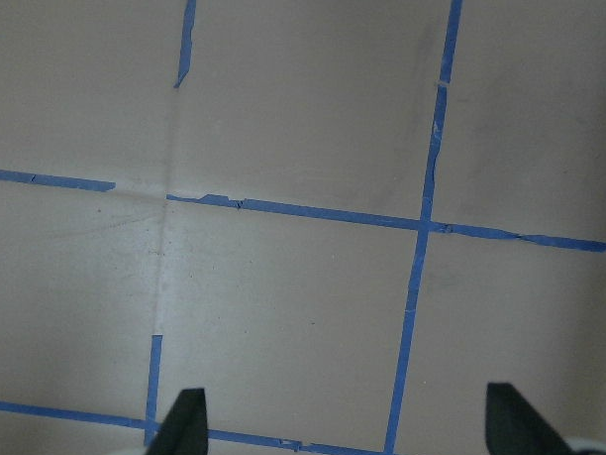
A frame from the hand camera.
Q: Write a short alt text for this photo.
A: A plain, pale surface marked with a grid of blue lines, with dark gripper tips at the bottom edge.
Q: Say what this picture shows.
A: It shows a close view of a bare greyish-beige surface crossed by strips that look like tape, some of them broken by gaps, with two dark gripper fingers at the bottom.
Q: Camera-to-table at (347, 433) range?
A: 0.467 metres
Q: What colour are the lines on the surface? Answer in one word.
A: Blue
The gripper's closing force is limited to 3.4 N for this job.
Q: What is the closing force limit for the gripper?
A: 3.4 N
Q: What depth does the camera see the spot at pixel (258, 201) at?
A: 0.447 metres
